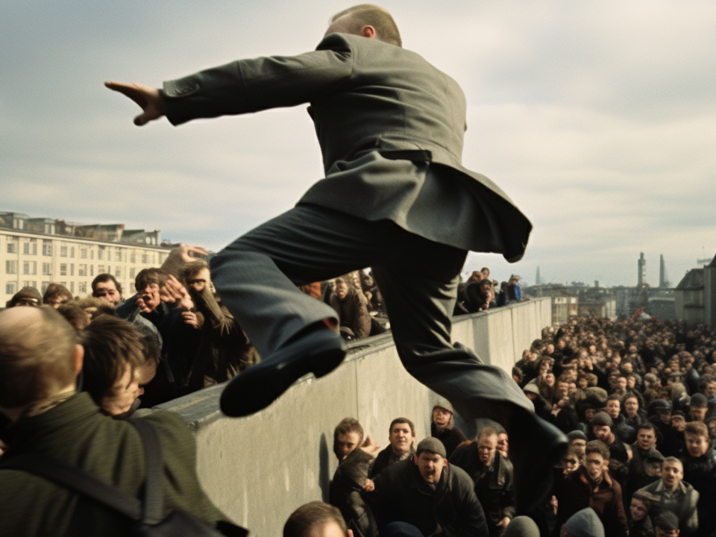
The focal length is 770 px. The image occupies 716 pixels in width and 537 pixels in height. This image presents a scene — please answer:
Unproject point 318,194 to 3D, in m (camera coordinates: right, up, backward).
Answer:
(-0.11, 0.21, -2.13)

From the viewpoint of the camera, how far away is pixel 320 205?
2.13 meters

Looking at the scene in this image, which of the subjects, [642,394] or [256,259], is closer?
[256,259]

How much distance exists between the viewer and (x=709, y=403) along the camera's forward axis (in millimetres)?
9341

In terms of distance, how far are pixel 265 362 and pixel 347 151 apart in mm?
779

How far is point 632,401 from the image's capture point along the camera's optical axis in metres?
9.34

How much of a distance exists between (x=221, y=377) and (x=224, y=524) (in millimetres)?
3455

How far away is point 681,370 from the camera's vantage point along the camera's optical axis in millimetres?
15651

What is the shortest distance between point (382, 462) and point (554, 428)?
431cm

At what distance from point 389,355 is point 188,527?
671cm

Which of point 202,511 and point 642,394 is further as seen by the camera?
point 642,394

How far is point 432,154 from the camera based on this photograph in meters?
2.28

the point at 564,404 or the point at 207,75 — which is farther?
the point at 564,404

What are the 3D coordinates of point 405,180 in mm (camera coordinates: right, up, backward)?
(133, 246, -2145)

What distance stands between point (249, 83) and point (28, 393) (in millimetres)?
937

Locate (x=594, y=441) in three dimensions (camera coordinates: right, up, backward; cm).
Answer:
(214, -156, -687)

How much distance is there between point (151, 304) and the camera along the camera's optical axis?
564cm

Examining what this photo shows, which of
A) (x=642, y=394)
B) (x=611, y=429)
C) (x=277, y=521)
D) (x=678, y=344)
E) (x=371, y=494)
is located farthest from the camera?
(x=678, y=344)

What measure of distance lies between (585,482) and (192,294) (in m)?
3.83

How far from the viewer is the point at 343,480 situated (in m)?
5.63

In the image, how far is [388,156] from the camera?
220cm

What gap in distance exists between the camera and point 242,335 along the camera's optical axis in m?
5.28

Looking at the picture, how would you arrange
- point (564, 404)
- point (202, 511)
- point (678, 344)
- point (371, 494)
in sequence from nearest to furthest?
point (202, 511)
point (371, 494)
point (564, 404)
point (678, 344)
